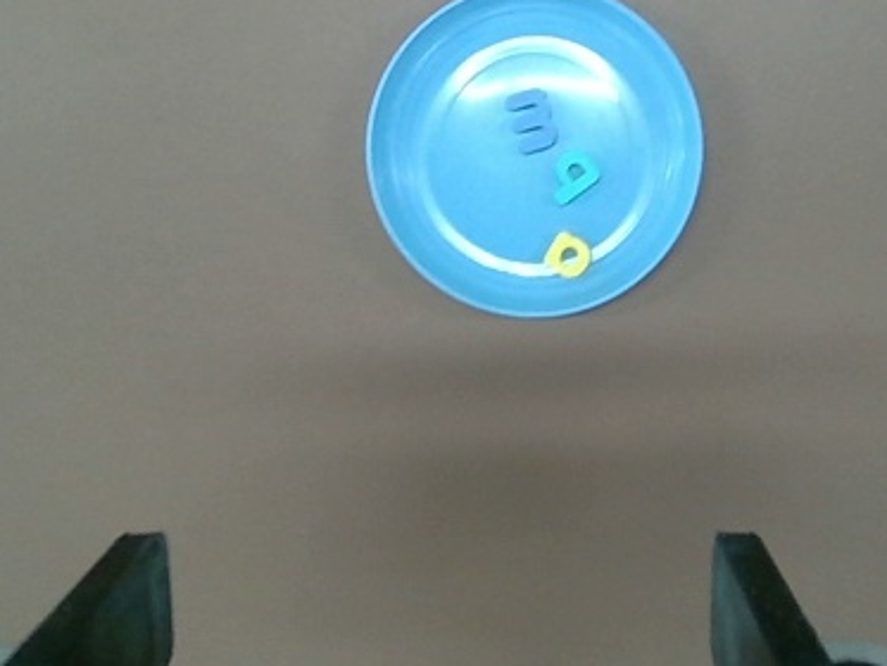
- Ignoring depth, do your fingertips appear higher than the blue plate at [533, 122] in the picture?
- No.
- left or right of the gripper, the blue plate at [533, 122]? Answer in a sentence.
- Compared with the jaws, the blue plate at [533, 122] is off to the right.
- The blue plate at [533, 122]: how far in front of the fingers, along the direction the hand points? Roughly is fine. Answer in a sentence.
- The approach depth from the fingertips to the blue plate at [533, 122] is about 0.40 m.
